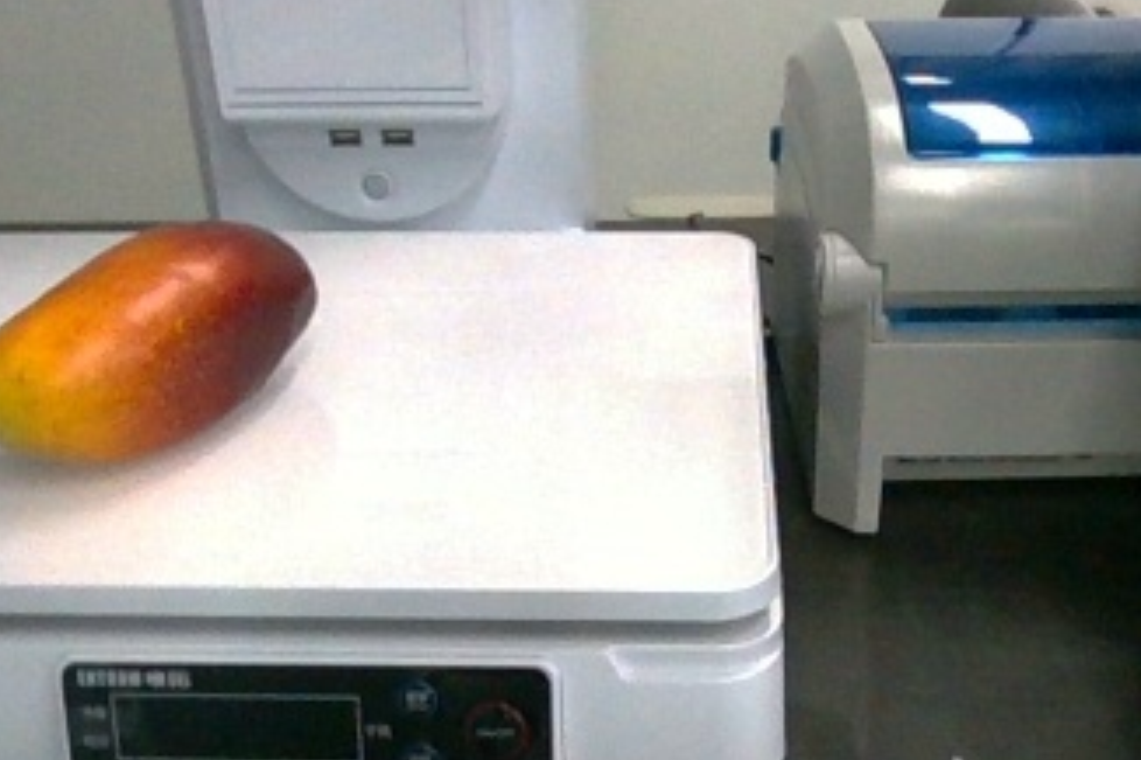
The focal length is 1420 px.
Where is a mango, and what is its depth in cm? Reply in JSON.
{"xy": [141, 341], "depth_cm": 40.7}
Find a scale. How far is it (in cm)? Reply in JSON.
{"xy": [540, 429], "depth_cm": 45.1}
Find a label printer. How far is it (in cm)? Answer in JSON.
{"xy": [1065, 257], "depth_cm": 50.5}
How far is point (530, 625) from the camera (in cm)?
37.6
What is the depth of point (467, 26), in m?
0.608
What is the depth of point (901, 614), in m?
0.514
